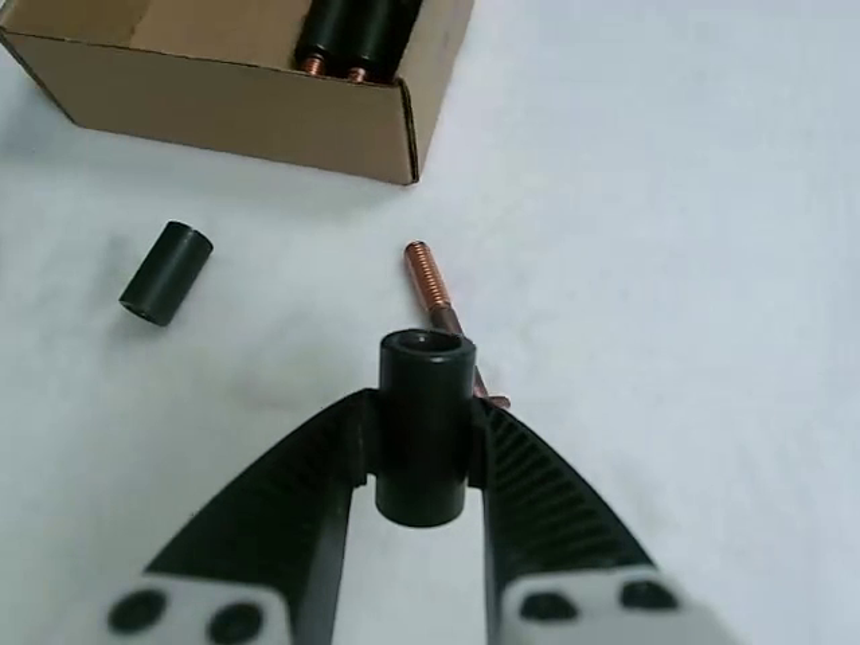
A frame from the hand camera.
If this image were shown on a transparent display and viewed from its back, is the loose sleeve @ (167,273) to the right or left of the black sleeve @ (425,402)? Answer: right
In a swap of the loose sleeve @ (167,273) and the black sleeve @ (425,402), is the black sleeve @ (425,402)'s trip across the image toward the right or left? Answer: left
